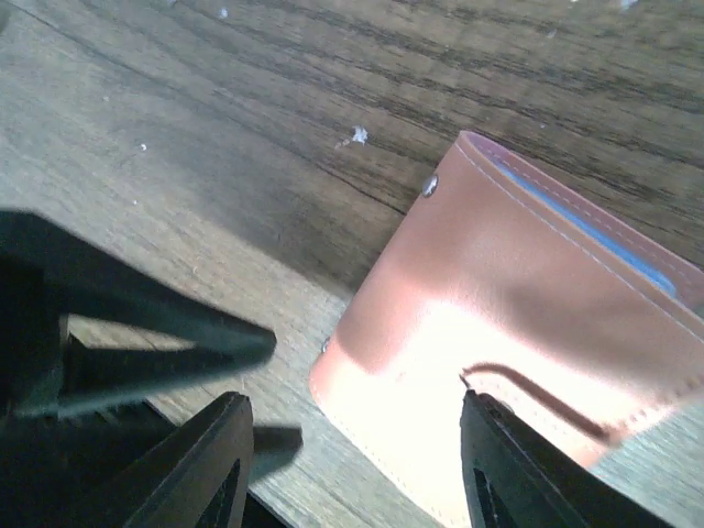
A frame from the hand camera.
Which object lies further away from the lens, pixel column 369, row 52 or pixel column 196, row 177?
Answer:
Pixel column 196, row 177.
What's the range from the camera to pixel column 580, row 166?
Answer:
~0.110 metres.
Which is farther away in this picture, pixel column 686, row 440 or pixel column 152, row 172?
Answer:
Pixel column 152, row 172.
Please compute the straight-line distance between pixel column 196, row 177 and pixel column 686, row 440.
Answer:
~0.190 metres.
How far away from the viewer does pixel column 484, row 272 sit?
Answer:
~0.111 metres.
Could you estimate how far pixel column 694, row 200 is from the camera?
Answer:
~0.100 metres.
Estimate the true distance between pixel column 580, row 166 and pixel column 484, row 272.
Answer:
~0.037 metres.
